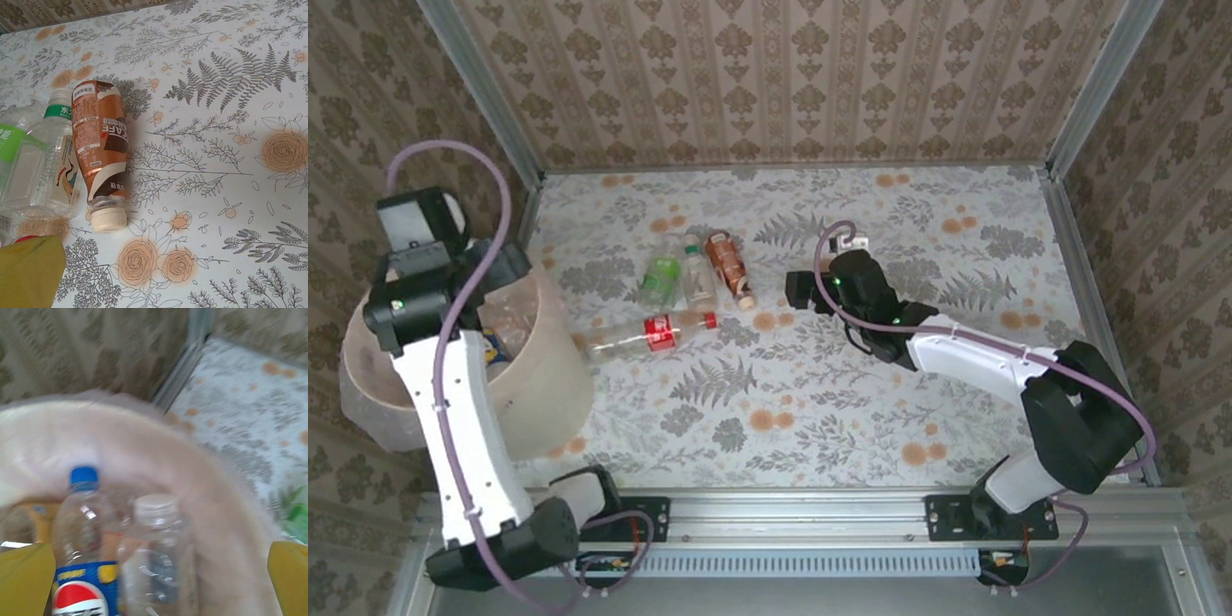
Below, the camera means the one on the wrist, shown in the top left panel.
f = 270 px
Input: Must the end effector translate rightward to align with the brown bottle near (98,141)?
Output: No
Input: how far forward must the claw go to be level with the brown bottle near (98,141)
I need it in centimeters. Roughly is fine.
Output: 17
